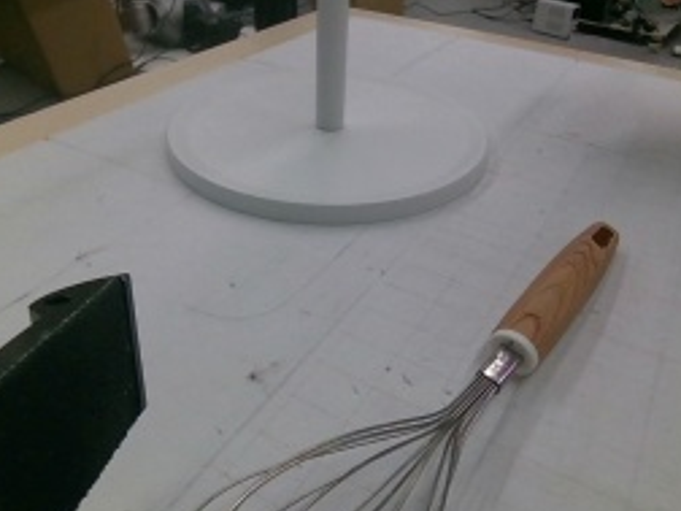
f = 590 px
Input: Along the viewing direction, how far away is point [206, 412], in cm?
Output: 21.3 centimetres.
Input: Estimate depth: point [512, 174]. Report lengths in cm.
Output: 37.0 centimetres.
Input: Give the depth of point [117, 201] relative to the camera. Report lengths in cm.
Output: 33.2 centimetres.
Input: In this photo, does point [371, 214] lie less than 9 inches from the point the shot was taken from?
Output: No.
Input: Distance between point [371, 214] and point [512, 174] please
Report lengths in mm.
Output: 110 millimetres.
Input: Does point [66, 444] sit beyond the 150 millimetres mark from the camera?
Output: No.
